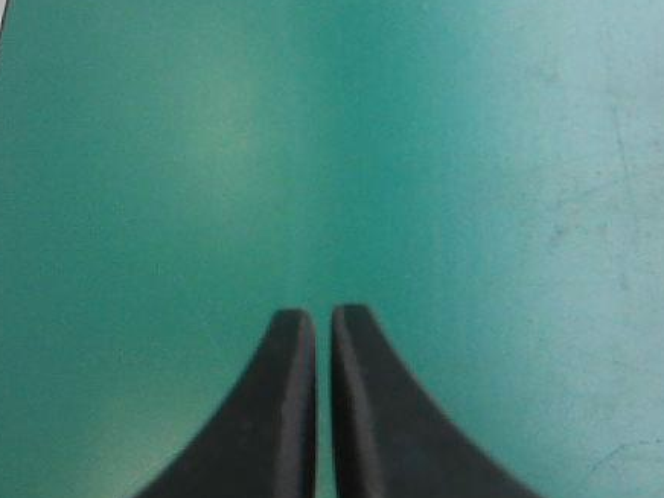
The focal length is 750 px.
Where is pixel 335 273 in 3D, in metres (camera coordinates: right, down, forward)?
(0.002, 0.010, 0.324)

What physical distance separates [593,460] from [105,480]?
190mm

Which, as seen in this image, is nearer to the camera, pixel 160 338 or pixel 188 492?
pixel 188 492

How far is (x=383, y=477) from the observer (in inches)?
2.96

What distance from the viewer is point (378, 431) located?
0.084 m

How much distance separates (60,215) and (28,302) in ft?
0.126

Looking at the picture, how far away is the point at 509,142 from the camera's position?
34.1cm

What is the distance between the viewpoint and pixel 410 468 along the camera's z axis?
0.077 m

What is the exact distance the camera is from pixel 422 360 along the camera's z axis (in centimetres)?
32.4

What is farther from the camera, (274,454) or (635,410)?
(635,410)

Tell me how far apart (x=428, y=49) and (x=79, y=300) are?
0.192 metres

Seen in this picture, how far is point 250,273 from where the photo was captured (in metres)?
0.322

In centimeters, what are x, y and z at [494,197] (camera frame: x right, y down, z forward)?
(7.2, -2.3, 33.6)

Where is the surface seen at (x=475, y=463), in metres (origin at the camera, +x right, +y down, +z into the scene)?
(0.014, 0.021, 0.079)

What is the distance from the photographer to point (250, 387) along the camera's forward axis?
0.308 ft

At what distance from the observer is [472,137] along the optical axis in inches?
13.34

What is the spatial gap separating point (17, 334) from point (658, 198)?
27.7 cm

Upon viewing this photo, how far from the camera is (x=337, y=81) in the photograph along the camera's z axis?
1.120 feet

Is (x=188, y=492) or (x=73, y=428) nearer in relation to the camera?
(x=188, y=492)

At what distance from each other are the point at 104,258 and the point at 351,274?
105 mm
